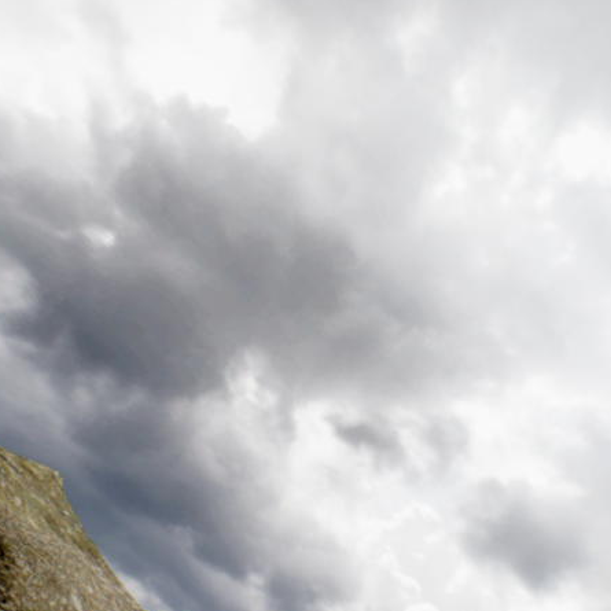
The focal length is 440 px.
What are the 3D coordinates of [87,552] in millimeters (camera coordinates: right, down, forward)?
(-24317, 28620, 52641)

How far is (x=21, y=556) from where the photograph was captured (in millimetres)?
31314

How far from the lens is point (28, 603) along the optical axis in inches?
1104

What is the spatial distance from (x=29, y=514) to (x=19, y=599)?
16459 millimetres

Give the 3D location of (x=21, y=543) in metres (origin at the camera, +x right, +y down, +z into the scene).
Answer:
(-19.44, 16.83, 32.79)

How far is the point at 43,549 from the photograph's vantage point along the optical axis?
33.6 metres

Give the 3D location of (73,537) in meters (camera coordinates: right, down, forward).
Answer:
(-25.68, 26.69, 52.53)

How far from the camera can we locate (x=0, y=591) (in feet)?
89.0

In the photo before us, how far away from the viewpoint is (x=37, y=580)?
98.6ft

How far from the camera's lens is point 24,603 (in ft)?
90.9

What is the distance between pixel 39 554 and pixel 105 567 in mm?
23723

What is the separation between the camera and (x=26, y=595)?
28.5 metres

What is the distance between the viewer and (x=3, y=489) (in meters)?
42.1

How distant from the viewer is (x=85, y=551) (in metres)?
52.6
